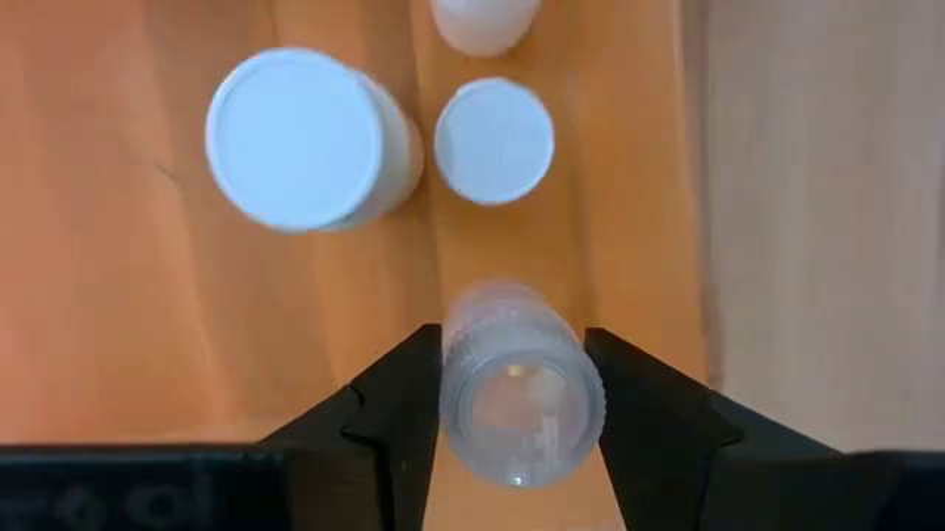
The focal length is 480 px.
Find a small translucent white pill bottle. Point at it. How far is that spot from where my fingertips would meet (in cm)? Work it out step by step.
Where the fingertips would meet: pixel (520, 354), depth: about 11.0 cm
Small translucent white pill bottle: pixel (520, 387), depth: about 8.6 cm
Forward = object depth - fingertip depth = 8.6 - 11.0 = -2.4 cm
Right of the fingertips: about -0.2 cm
Down from the fingertips: about 0.2 cm
Total distance = sqrt(forward^2 + right^2 + down^2) = sqrt((-2.4)^2 + (-0.2)^2 + 0.2^2) = 2.4 cm
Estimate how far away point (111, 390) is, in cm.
18.9
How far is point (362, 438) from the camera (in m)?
0.06
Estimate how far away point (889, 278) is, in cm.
20.0
